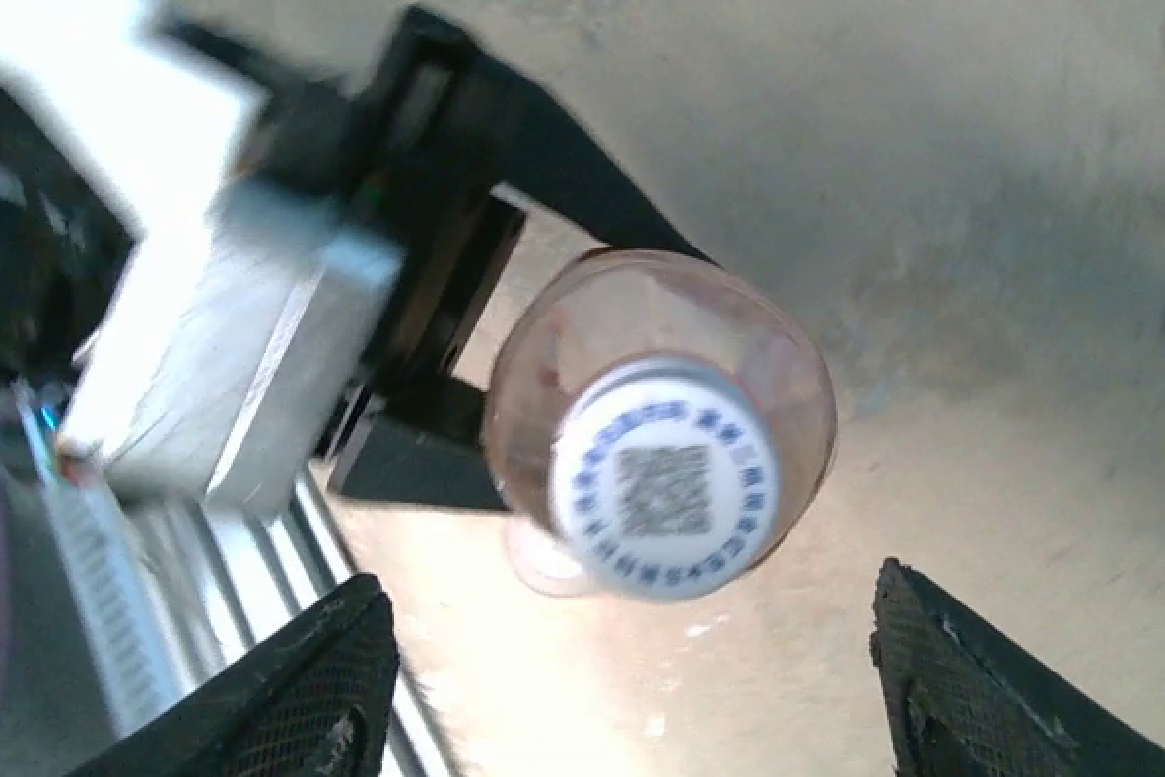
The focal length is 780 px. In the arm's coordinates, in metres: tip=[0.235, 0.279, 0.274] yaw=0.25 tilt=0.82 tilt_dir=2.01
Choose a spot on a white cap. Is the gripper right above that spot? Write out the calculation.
White cap: pixel (661, 482)
Where the gripper would land: (639, 611)
Offset right in the image ~ 0.004 m
Offset up in the image ~ 0.016 m
Image right, in the arm's axes = (cos(yaw), sin(yaw)) = (cos(0.25), sin(0.25)) = (0.969, 0.247)
Image up, in the arm's axes = (-sin(yaw), cos(yaw)) = (-0.247, 0.969)
Move = offset right * image right + offset up * image up = 0.004 * (0.969, 0.247) + 0.016 * (-0.247, 0.969) = (0.000, 0.016) m
New position = tip + move = (0.235, 0.279) + (0.000, 0.016) = (0.235, 0.295) m
Distance to move = sqrt(0.000**2 + 0.016**2) = 0.016 m
Lined up (within 0.02 m)? 0.016 < 0.02, so yes
